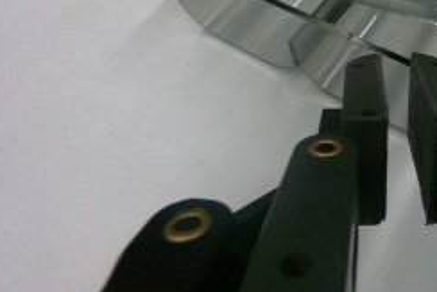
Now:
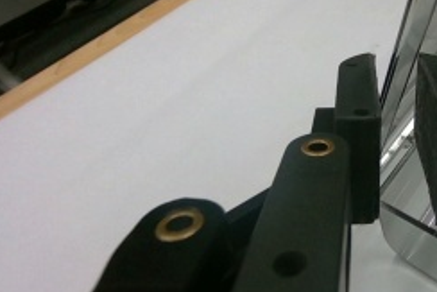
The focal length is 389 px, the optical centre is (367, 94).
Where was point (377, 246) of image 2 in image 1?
[188, 24]
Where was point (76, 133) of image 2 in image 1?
out of view
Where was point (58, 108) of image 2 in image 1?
out of view
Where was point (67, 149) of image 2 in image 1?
out of view
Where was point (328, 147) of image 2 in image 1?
on the gripper
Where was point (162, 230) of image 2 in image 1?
on the gripper
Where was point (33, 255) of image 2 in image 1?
out of view
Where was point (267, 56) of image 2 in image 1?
out of view
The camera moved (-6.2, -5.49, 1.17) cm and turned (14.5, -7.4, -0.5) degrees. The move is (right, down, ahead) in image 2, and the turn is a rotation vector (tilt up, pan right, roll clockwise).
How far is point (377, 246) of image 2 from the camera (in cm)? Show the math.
Same point in image 1: (188, 24)
Lens distortion: small
With the camera's turn undone = (188, 24) rotated by (-14.5, 7.4, 0.5) degrees = (248, 123)
Disparity in x = 248 - 377 = -129 px
Pixels from centre = 248 - 367 = -119 px
Depth = (focal length * move right - pixels from centre * move ahead) / disparity = (389 * (-6.2) - (-119) * 1.17) / (-129) = (-2411.8 - (-139.23)) / (-129) = -2272.57 / (-129) = 17.6 cm
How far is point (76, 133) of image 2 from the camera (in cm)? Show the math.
Same point in image 1: out of view, so can't triangulate
Estimated depth ~ 24.9 cm
